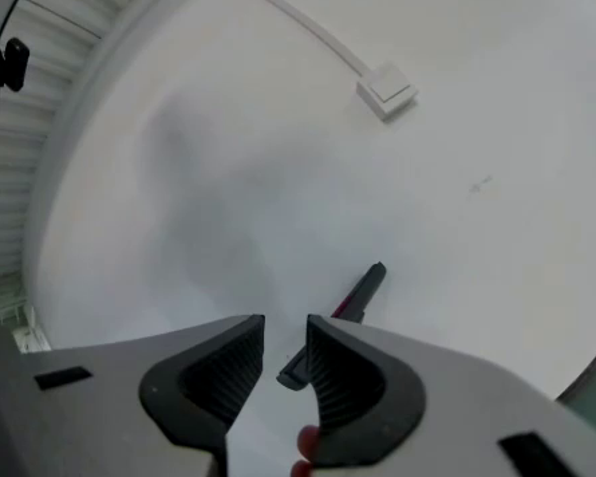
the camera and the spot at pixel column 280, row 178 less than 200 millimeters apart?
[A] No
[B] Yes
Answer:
[A]
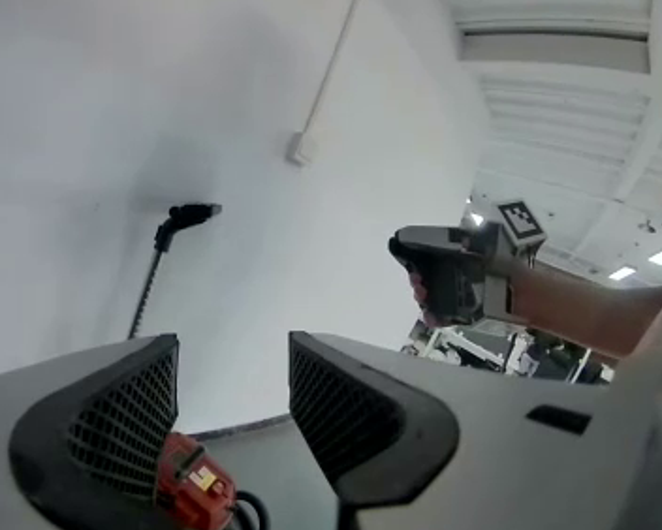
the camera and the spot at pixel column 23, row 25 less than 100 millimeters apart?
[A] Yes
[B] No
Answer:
[B]
